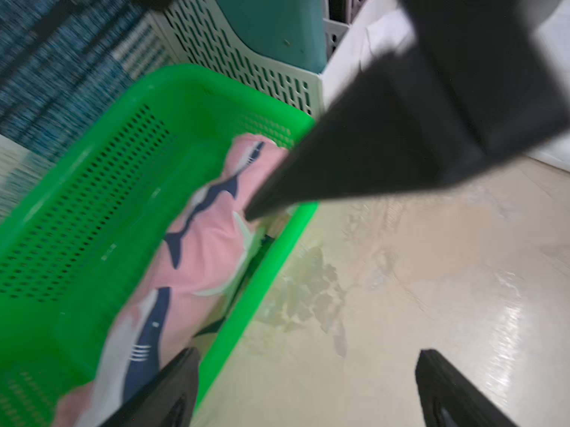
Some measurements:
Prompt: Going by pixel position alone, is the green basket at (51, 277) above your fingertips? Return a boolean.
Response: True.

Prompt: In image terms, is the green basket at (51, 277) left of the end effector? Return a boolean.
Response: True

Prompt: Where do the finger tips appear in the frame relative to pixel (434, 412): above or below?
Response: In the frame, the finger tips are above pixel (434, 412).

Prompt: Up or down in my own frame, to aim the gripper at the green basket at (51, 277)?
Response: Move down.

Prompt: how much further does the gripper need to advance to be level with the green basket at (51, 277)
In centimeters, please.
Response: 16.6 cm from the fingertips.

